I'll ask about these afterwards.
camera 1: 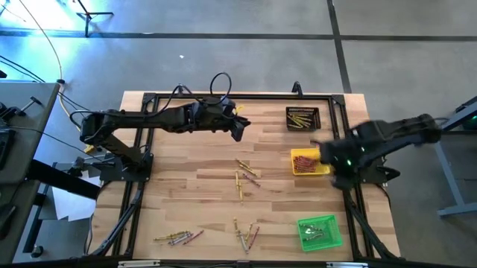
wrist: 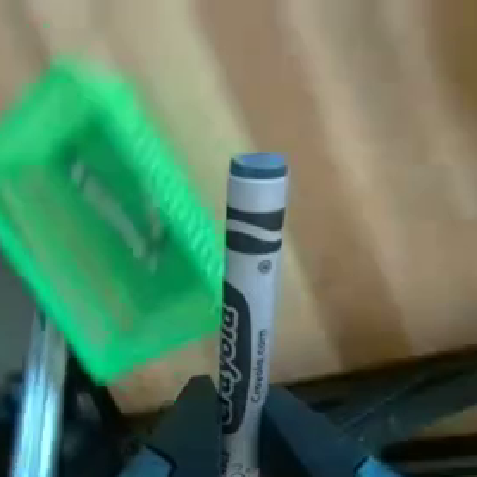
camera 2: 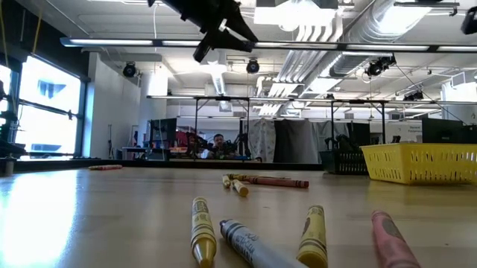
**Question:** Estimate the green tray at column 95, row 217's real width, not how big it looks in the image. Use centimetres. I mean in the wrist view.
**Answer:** 15.7 cm

